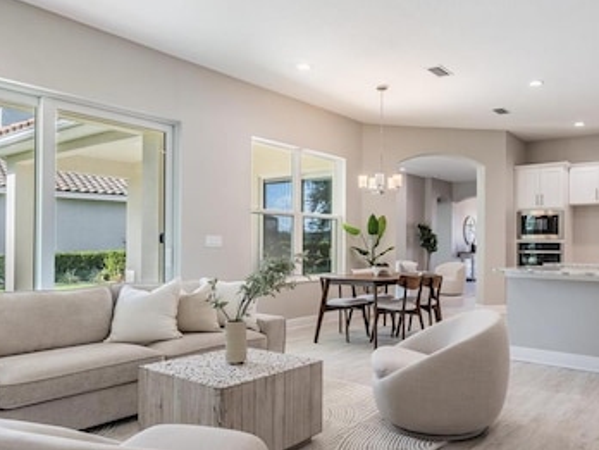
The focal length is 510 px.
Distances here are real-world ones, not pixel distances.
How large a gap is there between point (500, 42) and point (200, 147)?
10.5 ft

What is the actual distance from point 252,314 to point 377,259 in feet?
12.8

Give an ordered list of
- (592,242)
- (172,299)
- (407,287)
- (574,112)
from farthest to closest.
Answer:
(592,242) → (574,112) → (407,287) → (172,299)

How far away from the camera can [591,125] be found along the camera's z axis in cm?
739

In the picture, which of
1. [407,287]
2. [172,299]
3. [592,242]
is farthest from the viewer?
[592,242]

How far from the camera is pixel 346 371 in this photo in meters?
4.40

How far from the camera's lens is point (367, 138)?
7918mm

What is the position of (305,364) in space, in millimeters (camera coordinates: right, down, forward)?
(46, 797, 2857)

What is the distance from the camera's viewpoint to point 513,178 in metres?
8.21

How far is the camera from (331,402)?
11.6 feet

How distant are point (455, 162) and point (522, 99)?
4.29 meters

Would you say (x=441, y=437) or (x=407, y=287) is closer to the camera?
(x=441, y=437)

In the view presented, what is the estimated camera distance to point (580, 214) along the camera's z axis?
8.16 meters

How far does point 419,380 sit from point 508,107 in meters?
5.12

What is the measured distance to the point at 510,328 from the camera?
485 cm

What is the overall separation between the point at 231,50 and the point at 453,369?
3.83 m

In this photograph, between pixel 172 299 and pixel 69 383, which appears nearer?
pixel 69 383

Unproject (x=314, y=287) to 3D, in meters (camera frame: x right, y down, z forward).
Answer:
(0.23, 0.87, 7.01)

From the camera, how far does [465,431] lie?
8.89 ft

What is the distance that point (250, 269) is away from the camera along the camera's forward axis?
243 inches

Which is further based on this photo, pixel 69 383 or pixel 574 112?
pixel 574 112

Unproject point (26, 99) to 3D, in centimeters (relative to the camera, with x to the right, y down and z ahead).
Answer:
(-221, -102, 457)

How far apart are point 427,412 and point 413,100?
4.71 meters
